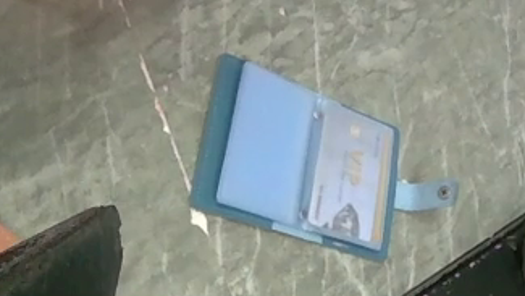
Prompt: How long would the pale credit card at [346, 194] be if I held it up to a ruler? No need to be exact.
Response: 92 millimeters or so.

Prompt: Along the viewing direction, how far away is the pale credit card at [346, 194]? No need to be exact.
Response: It's 485 millimeters away.

